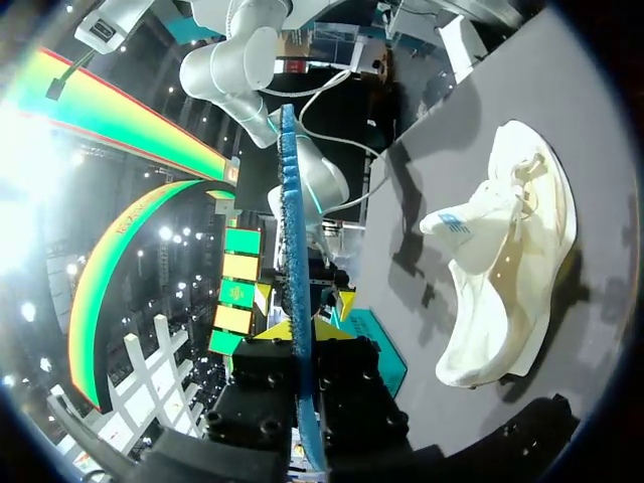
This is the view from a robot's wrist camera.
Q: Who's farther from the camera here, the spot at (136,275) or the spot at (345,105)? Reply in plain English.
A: Farther: the spot at (136,275)
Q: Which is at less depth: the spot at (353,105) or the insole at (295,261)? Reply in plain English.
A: I'd say the insole at (295,261).
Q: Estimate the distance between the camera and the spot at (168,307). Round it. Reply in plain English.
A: Roughly 4.7 m from the viewpoint.
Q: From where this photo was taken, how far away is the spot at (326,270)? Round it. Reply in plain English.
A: Somewhere near 0.3 m.
